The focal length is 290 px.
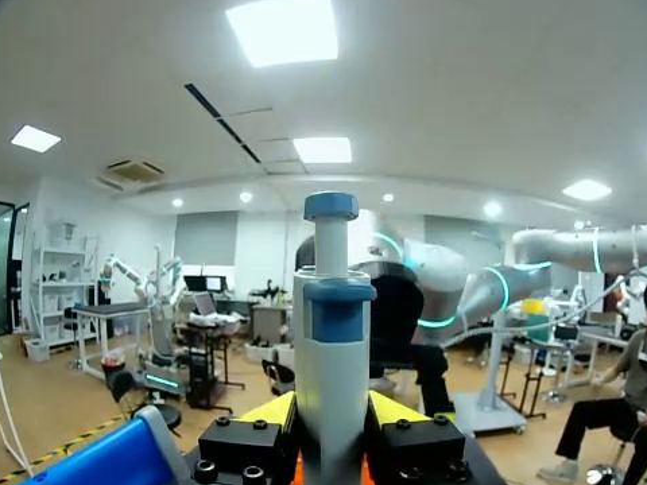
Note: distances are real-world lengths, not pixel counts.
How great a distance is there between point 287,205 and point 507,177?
12.371 feet

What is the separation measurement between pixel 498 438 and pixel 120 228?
20.279 feet

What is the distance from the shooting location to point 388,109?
2.29 m

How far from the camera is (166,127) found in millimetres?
2425

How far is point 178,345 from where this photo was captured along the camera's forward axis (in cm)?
290.6

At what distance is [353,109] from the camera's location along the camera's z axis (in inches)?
92.43

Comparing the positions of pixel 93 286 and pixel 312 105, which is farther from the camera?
pixel 93 286

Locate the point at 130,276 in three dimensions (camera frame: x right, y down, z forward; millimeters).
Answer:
(-1829, 251, 2250)

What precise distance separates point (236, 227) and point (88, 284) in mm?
3188

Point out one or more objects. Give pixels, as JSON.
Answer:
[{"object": "pipette", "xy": [332, 395]}]

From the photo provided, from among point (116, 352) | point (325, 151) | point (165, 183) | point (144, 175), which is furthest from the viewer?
point (165, 183)

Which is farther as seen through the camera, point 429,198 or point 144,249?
point 144,249

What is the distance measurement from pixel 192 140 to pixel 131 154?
904 mm

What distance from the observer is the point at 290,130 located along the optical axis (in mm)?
2753

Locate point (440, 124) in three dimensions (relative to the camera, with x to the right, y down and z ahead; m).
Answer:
(1.072, -1.150, 2.389)

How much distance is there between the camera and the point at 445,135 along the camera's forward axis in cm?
257.5

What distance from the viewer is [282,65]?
175.8 centimetres

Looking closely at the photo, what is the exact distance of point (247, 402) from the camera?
229.1cm
